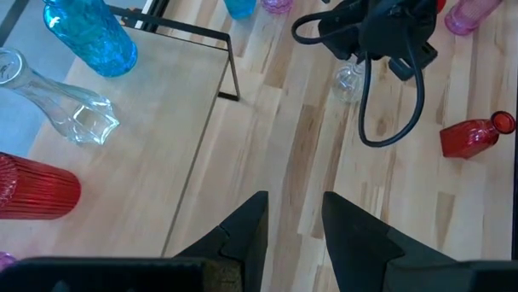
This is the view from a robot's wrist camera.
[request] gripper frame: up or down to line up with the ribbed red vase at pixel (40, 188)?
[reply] down
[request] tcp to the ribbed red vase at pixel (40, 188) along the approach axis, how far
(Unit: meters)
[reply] 0.143
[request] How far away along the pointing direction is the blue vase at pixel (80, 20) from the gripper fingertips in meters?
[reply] 0.212
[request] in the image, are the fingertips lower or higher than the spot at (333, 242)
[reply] higher
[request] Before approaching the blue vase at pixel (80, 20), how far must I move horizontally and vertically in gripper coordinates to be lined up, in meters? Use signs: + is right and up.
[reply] [-0.209, 0.090]
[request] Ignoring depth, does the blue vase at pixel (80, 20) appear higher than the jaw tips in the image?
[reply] yes
